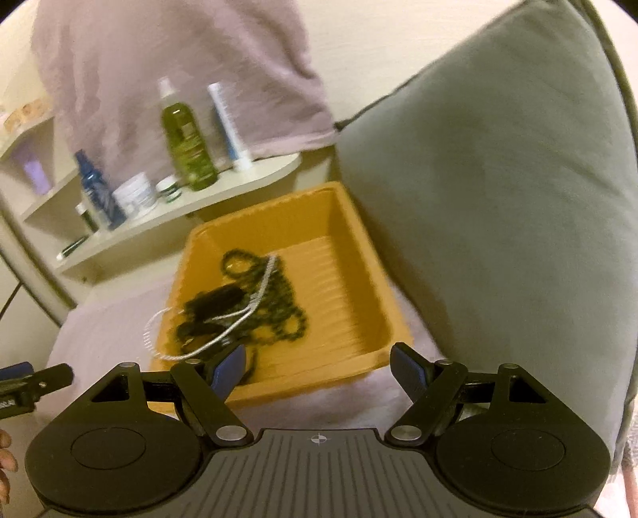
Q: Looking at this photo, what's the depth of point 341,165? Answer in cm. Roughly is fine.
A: Around 37 centimeters.
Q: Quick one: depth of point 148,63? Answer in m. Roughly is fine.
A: It's about 0.29 meters away.
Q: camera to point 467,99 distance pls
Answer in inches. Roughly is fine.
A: Depth: 6 inches.
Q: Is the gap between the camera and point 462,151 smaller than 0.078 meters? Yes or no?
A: No.
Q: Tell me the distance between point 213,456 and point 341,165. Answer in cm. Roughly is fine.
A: ~37 centimeters
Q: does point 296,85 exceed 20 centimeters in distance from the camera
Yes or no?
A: Yes.
